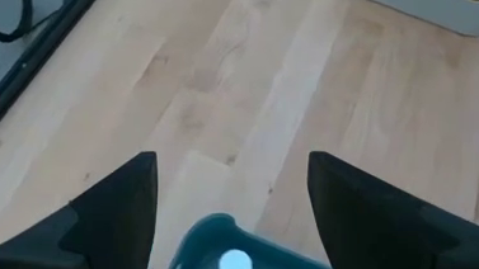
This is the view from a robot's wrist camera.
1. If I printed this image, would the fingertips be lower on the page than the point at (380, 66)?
Yes.
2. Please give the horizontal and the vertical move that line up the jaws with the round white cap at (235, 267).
Move 2.0 cm right and 18.1 cm down.
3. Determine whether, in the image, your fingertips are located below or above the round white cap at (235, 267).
The fingertips appear above the round white cap at (235, 267) in the image.
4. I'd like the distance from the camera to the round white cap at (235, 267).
I'd estimate 32.6 cm.
